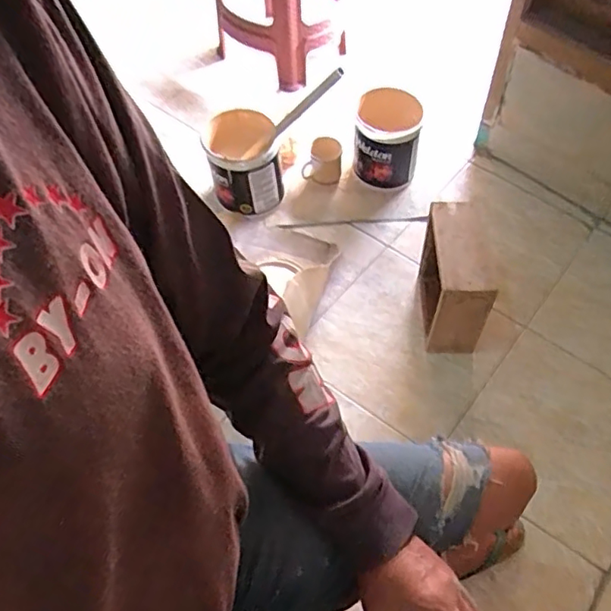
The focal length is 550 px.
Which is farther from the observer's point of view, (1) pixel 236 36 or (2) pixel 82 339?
(1) pixel 236 36

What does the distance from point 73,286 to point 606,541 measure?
1079 millimetres

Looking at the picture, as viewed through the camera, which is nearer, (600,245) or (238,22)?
(600,245)

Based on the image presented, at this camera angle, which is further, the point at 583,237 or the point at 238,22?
the point at 238,22

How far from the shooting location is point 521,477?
0.54m

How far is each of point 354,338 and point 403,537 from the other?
812 mm

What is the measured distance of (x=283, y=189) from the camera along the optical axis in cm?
149.5

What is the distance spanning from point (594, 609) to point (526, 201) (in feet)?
3.28

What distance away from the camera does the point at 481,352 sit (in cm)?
120.0

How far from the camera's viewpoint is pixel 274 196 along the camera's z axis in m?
1.47

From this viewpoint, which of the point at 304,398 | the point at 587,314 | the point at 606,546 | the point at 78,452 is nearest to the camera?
the point at 78,452

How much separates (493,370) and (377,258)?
0.41m

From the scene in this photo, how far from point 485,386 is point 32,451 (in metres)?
1.07

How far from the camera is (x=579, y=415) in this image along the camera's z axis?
43.18 inches

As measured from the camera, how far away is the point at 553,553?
3.080 feet

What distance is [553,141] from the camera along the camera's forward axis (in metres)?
1.36

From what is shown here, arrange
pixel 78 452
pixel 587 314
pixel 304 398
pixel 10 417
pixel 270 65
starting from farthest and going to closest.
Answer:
pixel 270 65
pixel 587 314
pixel 304 398
pixel 78 452
pixel 10 417

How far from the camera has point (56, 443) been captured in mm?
217

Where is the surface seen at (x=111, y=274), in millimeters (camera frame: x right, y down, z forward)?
(-83, -12, 263)

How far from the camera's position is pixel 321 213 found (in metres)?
1.50

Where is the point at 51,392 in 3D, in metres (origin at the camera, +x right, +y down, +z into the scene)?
(-0.091, 0.033, 0.217)

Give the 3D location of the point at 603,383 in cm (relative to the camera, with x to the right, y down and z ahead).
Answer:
(66.5, 16.9, 114.0)

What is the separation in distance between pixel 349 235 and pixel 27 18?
3.935 feet
